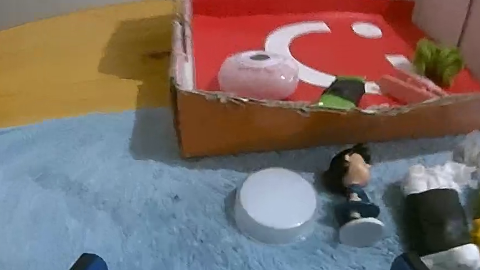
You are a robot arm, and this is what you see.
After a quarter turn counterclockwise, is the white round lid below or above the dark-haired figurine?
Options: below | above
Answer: below
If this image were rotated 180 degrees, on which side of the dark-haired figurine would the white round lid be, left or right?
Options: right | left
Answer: right
